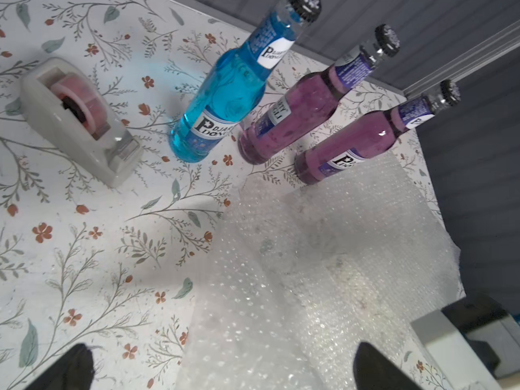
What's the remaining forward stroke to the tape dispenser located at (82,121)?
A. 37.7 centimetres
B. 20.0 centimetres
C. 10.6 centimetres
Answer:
B
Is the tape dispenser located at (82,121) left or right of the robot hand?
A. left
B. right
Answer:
A
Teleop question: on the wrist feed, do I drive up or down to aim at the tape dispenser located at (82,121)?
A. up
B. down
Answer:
A
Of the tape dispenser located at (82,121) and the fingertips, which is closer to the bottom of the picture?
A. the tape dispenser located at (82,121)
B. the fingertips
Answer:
B
